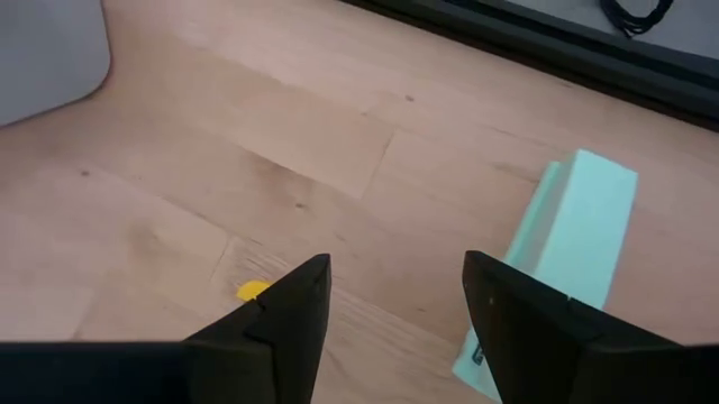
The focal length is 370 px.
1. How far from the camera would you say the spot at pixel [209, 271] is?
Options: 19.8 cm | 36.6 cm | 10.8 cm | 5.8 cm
19.8 cm
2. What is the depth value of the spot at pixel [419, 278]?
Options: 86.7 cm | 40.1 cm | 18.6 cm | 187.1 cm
18.6 cm
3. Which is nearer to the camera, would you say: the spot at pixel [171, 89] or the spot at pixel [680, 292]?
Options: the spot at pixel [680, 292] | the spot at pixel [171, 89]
the spot at pixel [680, 292]
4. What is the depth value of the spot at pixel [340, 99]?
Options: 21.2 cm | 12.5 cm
21.2 cm
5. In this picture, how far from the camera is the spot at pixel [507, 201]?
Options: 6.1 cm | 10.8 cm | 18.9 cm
18.9 cm
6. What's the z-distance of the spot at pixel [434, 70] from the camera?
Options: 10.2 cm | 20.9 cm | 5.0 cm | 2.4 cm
20.9 cm
